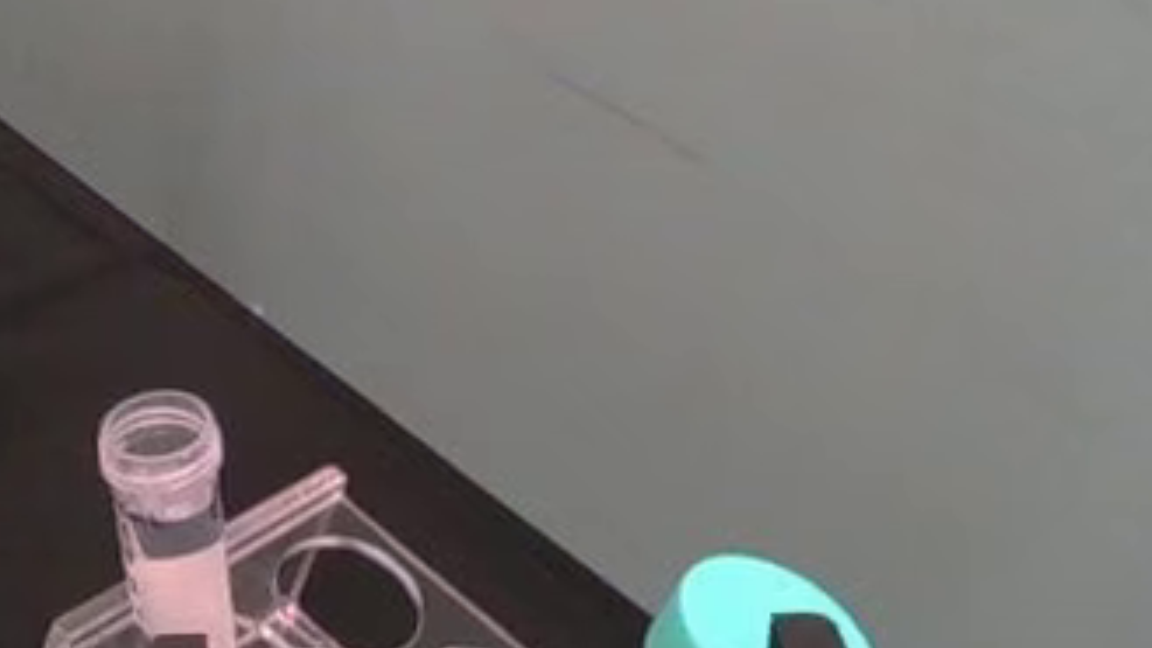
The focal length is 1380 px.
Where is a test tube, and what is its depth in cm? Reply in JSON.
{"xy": [159, 439], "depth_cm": 22.1}
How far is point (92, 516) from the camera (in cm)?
36.2
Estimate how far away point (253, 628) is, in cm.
26.7
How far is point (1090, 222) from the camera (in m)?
0.643
